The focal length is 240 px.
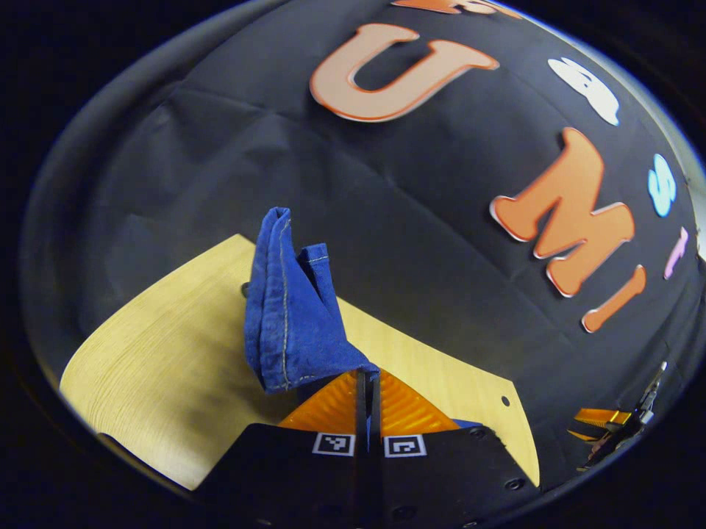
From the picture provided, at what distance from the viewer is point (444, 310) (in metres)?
0.565

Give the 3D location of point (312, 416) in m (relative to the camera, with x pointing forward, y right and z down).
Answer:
(0.080, -0.019, 0.074)

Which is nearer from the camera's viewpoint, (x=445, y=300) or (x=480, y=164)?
(x=480, y=164)

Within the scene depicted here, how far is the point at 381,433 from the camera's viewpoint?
0.221ft

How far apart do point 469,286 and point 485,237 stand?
14.5cm

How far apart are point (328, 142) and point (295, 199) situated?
0.157m

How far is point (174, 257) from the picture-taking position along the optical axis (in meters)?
0.613

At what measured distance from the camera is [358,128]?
0.370m

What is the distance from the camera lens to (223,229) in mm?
561

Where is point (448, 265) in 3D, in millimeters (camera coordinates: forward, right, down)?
(498, 213, 2)

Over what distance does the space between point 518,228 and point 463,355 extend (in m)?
0.475

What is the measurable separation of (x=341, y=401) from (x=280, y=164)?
1.629ft

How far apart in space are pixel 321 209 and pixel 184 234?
452 mm

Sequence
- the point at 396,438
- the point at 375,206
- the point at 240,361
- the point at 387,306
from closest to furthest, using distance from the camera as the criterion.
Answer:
the point at 396,438, the point at 240,361, the point at 375,206, the point at 387,306

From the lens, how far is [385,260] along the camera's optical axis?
52.4cm

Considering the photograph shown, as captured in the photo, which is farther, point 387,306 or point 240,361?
point 387,306

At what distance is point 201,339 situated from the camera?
1.075 feet

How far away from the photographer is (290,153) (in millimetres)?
431

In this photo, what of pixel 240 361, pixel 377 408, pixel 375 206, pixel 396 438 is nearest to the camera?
pixel 396 438

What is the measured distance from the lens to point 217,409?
240 mm

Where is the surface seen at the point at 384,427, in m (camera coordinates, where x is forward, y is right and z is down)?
(0.071, 0.011, 0.073)

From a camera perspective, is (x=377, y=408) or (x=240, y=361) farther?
(x=240, y=361)

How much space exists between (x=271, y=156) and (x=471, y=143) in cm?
40.2
